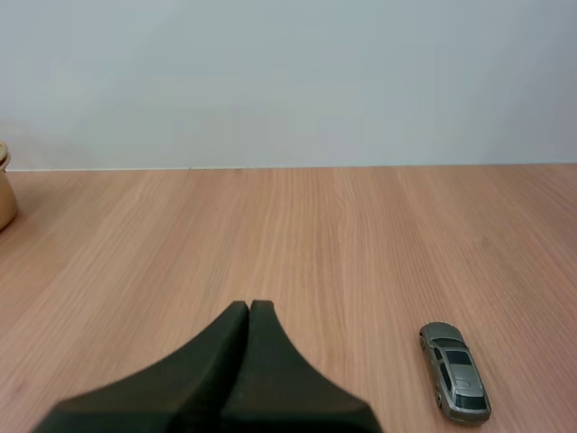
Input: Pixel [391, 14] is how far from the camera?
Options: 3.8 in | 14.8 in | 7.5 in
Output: 14.8 in
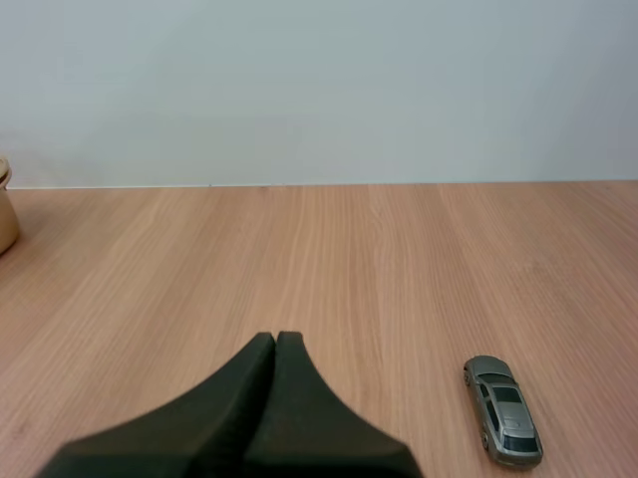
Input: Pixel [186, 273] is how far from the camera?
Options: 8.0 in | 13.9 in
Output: 13.9 in
